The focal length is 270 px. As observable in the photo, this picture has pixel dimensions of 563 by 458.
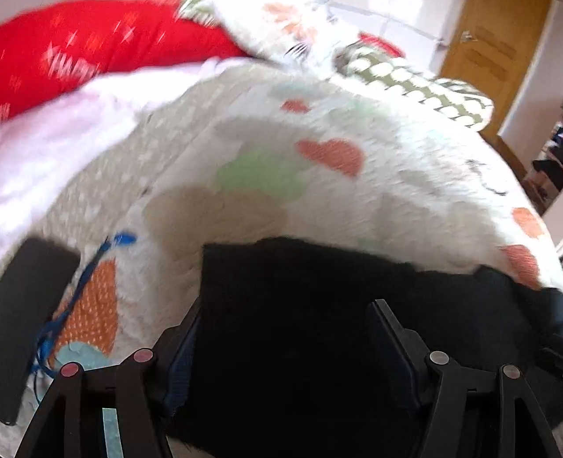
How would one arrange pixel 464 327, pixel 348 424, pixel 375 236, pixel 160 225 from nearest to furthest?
1. pixel 348 424
2. pixel 464 327
3. pixel 160 225
4. pixel 375 236

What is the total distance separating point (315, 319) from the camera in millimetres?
152

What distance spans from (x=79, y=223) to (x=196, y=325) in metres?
0.199

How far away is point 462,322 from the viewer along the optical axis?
0.163 meters

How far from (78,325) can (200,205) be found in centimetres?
15.0

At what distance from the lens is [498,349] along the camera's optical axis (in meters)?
0.151

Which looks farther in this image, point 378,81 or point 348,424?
point 378,81

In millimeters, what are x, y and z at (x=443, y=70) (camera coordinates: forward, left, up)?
(2011, -1587, 1599)

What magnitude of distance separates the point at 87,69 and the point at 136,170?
395 millimetres

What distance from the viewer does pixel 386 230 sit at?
255mm

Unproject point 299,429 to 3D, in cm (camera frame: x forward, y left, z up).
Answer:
(12.0, -0.9, -11.0)

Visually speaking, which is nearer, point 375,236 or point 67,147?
point 375,236

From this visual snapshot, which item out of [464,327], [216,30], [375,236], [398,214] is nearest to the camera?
[464,327]

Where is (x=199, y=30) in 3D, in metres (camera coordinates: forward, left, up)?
(0.485, 0.192, 0.461)

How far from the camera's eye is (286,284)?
16.2cm

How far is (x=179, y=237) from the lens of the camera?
21.5cm

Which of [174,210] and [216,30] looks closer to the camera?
[174,210]

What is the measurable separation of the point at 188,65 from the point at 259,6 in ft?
0.727

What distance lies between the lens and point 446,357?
67 mm

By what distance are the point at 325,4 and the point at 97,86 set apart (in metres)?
1.796

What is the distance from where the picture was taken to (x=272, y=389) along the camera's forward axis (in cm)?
13.1

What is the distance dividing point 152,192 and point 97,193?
0.211ft

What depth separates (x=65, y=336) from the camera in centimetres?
13.6
